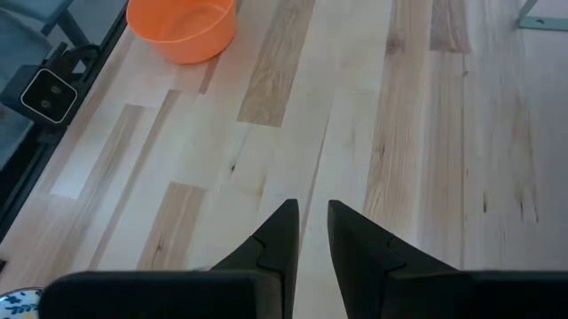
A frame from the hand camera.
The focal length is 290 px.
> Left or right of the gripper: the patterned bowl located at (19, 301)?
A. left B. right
A. left
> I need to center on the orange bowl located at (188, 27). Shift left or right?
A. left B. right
A. left
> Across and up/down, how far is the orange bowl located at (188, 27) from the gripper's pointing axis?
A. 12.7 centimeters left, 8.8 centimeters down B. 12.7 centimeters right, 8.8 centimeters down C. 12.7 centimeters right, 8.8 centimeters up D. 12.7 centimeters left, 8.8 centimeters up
D. 12.7 centimeters left, 8.8 centimeters up
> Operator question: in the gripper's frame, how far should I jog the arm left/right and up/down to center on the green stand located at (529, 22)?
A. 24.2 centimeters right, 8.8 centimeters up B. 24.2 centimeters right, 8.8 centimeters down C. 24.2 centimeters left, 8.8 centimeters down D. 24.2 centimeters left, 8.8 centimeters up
A. 24.2 centimeters right, 8.8 centimeters up
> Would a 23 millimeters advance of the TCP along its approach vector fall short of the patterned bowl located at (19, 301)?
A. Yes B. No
A. Yes
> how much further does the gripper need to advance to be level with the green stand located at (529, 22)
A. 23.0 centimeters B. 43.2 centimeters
A. 23.0 centimeters
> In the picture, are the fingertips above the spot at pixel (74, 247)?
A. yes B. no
A. yes
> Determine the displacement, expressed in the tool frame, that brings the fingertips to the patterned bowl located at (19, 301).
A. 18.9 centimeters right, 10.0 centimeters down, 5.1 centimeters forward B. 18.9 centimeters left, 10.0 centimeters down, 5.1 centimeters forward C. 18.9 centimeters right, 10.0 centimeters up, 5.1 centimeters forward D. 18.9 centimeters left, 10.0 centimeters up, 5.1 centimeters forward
B. 18.9 centimeters left, 10.0 centimeters down, 5.1 centimeters forward
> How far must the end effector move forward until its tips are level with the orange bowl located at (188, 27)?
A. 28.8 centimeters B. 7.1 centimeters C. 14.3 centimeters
A. 28.8 centimeters
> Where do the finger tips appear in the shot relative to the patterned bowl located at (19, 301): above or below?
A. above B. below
A. above
